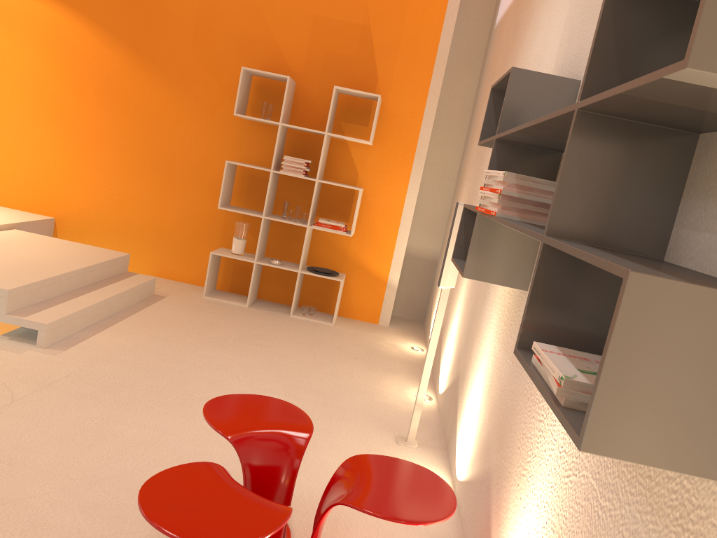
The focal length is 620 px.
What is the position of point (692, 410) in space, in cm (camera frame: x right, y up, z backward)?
(46, -19, -85)

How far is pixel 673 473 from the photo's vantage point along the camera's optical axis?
1.09m

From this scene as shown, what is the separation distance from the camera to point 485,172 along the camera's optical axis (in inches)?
84.8

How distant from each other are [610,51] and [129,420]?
2606mm

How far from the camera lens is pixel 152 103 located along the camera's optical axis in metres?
5.64

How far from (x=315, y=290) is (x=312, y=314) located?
0.32 metres

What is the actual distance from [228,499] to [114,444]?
1.27 meters

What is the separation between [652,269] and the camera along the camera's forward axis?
936 mm

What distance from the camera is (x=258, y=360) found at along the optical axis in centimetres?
416

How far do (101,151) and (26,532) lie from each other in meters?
4.36

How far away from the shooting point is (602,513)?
4.36 feet

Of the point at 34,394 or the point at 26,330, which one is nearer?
the point at 34,394

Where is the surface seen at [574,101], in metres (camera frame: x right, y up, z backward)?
(0.78, 0.60, -2.25)

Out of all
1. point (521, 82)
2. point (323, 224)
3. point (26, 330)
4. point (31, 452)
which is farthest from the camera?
point (323, 224)

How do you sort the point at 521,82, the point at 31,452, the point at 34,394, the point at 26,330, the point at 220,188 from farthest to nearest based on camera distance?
the point at 220,188, the point at 26,330, the point at 34,394, the point at 31,452, the point at 521,82

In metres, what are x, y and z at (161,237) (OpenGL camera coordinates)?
(-1.85, 0.29, -5.82)

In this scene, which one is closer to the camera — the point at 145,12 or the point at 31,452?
the point at 31,452

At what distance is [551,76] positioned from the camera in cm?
224

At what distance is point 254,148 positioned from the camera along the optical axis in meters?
5.65

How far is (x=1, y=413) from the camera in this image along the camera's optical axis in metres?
2.77

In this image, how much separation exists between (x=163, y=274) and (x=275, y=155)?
1.65m

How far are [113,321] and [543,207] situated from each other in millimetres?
3329

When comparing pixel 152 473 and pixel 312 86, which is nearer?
pixel 152 473
